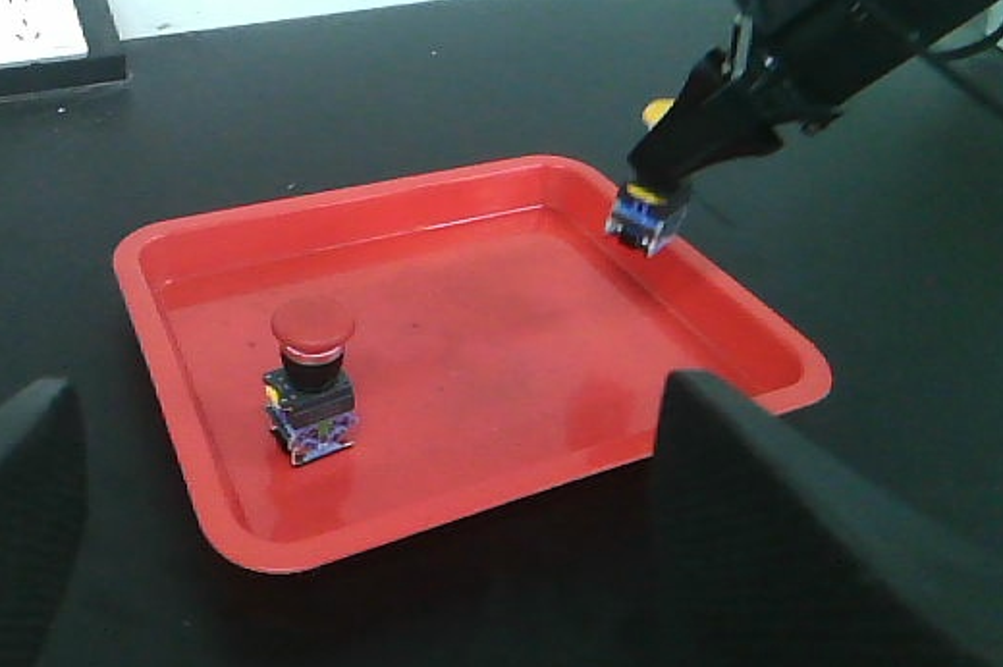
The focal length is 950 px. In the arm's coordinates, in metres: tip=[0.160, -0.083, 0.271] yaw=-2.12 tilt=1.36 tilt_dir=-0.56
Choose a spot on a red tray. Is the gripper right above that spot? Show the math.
Red tray: at (519, 340)
Spot straight below the gripper: below the picture
Error right in the picture ~ 0.103 m
Error up in the picture ~ 0.321 m
Picture right, in the arm's axes = (cos(yaw), sin(yaw)) = (cos(-2.12), sin(-2.12)) = (-0.522, -0.853)
Picture up, in the arm's axes = (-sin(yaw), cos(yaw)) = (0.853, -0.522)
Move = error right * picture right + error up * picture up = 0.103 * (-0.522, -0.853) + 0.321 * (0.853, -0.522) = (0.220, -0.255) m
New position = tip + move = (0.160, -0.083) + (0.220, -0.255) = (0.380, -0.338) m
Distance to move = sqrt(0.220**2 + (-0.255)**2) = 0.337 m
Lined up (within 0.02 m)? 0.337 >= 0.02, so no
